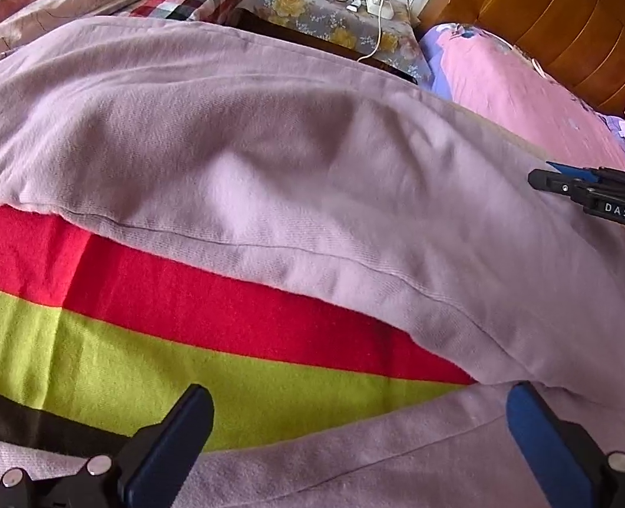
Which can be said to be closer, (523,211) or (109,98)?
(109,98)

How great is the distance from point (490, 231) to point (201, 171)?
163mm

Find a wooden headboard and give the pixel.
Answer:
(570, 0)

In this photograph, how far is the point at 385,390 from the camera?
14.3 cm

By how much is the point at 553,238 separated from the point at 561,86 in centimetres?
117.9

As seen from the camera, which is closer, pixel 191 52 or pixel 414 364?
pixel 414 364

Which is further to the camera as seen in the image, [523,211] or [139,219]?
[523,211]

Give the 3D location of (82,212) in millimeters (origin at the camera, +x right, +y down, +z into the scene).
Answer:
(-98, -19, 132)

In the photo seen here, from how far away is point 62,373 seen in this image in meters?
0.105

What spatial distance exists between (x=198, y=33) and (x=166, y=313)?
0.209 m

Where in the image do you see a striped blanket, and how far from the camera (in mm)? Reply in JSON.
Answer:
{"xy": [128, 324], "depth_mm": 123}

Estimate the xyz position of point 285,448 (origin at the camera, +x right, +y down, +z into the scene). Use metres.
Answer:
(-0.011, 0.066, 0.112)

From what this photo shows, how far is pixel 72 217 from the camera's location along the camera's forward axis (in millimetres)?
131

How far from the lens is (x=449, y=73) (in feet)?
2.703

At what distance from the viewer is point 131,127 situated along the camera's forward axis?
147mm

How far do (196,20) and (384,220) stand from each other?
27.36 inches

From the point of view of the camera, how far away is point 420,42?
99.8 cm

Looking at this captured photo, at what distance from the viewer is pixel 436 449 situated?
0.126m

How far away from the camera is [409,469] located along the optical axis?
4.65 inches
